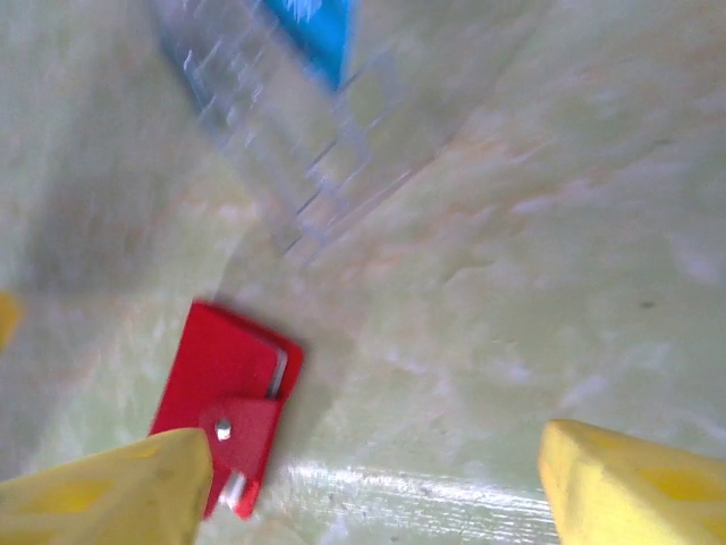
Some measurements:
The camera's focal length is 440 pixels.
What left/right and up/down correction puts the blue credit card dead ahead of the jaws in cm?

left by 1.8 / up by 8.6

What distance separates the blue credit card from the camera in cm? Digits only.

15.5

